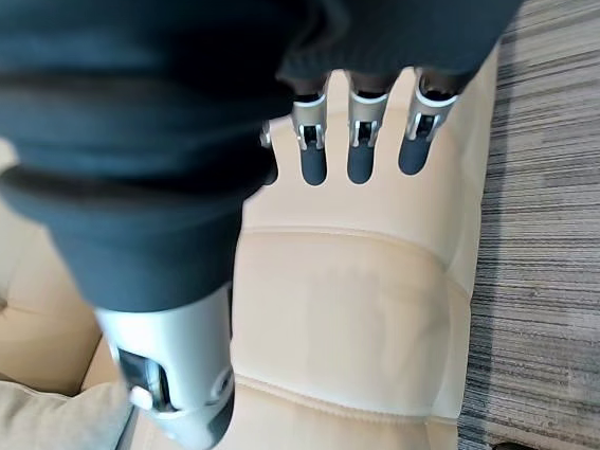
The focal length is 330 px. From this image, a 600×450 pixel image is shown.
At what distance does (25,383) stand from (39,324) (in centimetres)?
10.0

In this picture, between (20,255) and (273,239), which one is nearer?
(273,239)

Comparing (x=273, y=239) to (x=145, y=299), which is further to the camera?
(x=273, y=239)

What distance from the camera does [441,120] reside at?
0.136m

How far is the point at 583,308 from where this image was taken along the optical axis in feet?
1.794

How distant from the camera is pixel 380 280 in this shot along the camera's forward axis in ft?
1.134

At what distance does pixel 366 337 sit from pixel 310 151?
0.220 metres

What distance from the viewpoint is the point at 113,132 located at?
0.049m

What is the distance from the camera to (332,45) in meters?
0.068

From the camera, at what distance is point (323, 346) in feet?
1.078

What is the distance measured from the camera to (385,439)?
0.294 m

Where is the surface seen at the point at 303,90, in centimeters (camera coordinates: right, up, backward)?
(0.1, 4.8, -12.2)

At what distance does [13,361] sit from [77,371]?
0.327 feet

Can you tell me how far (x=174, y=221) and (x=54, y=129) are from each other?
22mm

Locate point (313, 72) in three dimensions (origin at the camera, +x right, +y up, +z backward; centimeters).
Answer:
(0.3, 3.3, -7.5)

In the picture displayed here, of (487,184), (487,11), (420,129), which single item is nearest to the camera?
(487,11)

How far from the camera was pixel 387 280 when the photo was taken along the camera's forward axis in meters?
0.346

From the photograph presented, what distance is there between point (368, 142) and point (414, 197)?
0.244m

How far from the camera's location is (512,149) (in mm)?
723

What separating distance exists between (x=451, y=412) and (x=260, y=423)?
0.248 metres

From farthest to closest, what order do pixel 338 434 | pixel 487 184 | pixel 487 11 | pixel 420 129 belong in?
pixel 487 184, pixel 338 434, pixel 420 129, pixel 487 11

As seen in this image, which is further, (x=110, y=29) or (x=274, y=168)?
(x=274, y=168)

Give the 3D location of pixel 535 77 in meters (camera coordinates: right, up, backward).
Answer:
(0.520, 0.323, -0.764)
